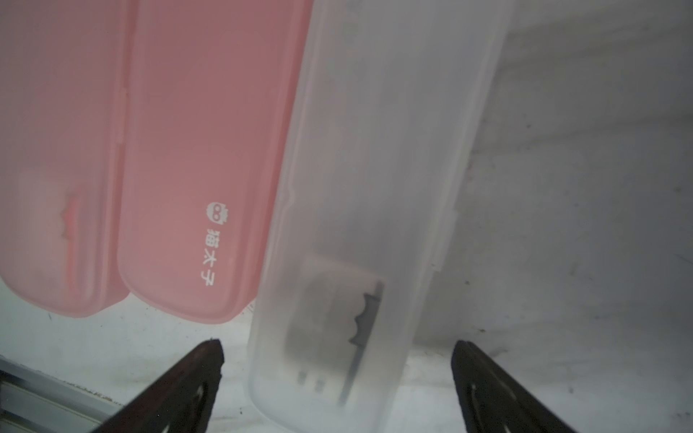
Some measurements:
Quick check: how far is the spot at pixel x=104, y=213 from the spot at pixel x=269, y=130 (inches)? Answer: ~3.9 in
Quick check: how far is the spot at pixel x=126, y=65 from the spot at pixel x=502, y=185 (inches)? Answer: ~7.1 in
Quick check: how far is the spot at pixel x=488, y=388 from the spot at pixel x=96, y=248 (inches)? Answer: ~7.3 in
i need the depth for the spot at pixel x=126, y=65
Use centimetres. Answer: Estimated at 11.3 cm.
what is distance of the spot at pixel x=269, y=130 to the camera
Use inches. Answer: 4.1 in or so.
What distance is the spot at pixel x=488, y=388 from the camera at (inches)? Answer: Roughly 3.1 in from the viewpoint.
